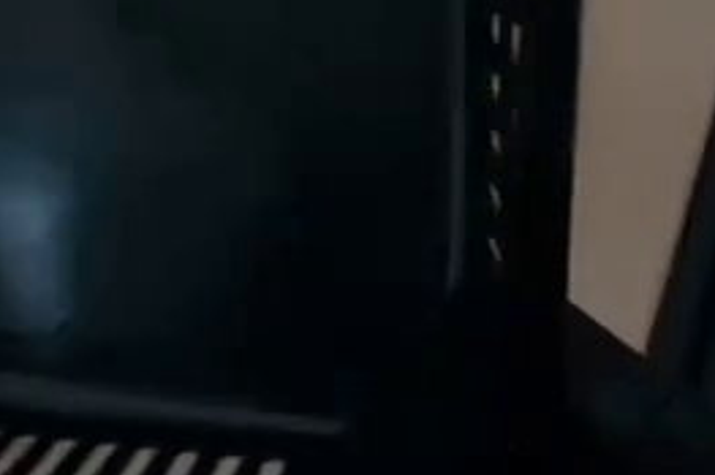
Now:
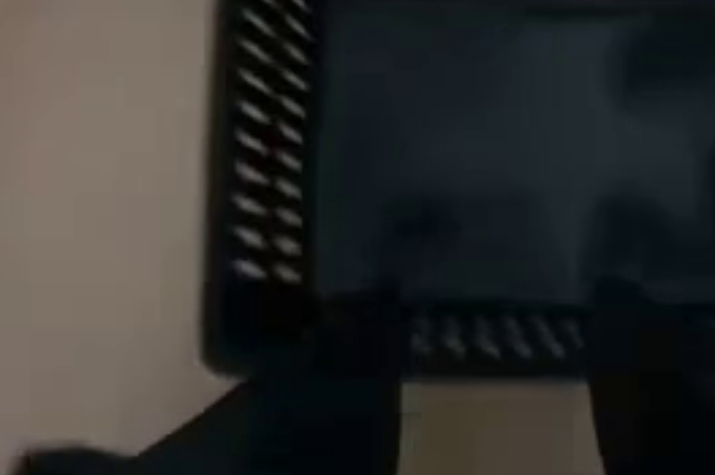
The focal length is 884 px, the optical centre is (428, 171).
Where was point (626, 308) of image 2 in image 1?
on the gripper
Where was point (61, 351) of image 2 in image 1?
out of view
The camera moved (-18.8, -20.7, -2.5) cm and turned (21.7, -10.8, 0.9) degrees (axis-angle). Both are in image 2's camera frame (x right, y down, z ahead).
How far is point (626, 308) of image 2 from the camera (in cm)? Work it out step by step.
Match in image 1: it moves with the camera, so can't triangulate
Depth ~ 9.4 cm
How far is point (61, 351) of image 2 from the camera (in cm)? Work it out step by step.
Match in image 1: out of view, so can't triangulate
Depth ~ 22.7 cm
